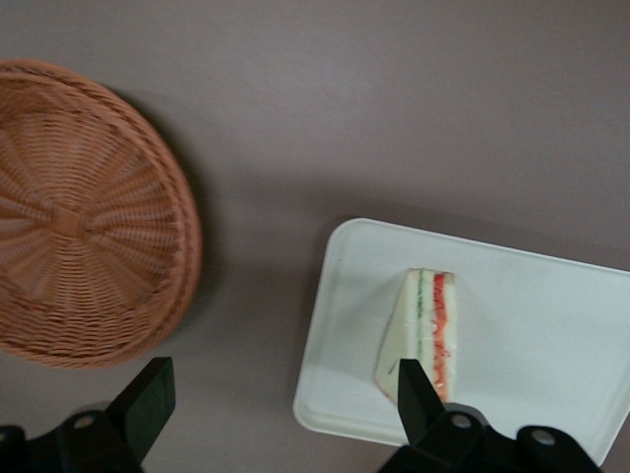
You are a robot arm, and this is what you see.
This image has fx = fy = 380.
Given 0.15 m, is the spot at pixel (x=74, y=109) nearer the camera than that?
no
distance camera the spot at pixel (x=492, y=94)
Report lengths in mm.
The depth is 357 mm.
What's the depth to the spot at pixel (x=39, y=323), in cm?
About 40.9 cm from the camera.
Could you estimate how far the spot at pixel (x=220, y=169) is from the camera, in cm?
Approximately 38.5 cm.
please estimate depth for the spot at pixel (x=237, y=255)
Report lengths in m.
It's about 0.410 m away.
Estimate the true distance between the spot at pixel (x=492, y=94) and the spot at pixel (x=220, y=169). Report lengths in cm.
Straight line: 27.2 cm.
